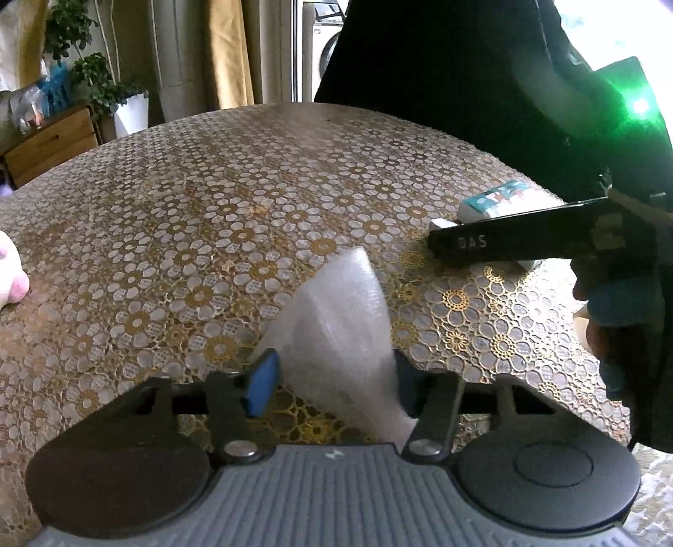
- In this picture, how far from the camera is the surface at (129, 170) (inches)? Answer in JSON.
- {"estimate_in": 13.7}
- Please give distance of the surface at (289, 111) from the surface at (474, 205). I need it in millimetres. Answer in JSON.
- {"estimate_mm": 389}
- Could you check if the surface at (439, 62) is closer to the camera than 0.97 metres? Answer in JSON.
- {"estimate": true}
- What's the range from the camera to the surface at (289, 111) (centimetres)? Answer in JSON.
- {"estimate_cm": 49.2}
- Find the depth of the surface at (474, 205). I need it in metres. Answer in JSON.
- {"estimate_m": 0.253}
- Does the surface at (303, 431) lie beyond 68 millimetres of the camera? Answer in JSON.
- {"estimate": true}
